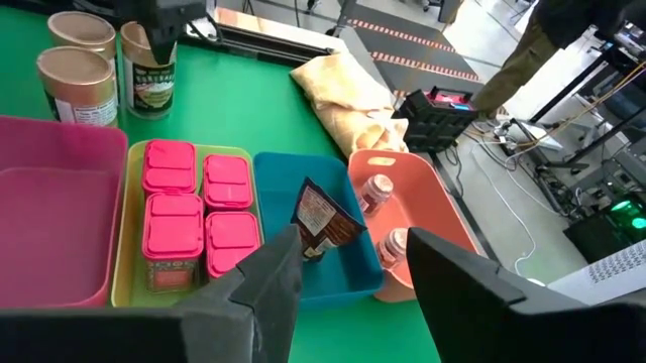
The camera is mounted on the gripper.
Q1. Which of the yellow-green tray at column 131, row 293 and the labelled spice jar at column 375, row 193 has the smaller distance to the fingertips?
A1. yellow-green tray

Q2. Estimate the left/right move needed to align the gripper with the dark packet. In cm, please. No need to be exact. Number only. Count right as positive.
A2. -1

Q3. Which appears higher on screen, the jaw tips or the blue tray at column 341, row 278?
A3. the jaw tips

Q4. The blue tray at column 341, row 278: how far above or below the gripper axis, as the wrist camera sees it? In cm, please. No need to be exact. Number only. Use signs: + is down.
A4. 20

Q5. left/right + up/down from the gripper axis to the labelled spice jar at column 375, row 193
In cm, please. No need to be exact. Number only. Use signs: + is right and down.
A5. [6, 12]

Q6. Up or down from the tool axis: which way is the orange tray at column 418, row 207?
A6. down

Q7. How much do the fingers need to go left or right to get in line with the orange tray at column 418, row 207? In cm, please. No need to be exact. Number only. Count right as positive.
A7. 13

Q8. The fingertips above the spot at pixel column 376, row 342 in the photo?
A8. yes

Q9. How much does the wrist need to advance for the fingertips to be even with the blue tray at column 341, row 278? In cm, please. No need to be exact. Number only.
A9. 25

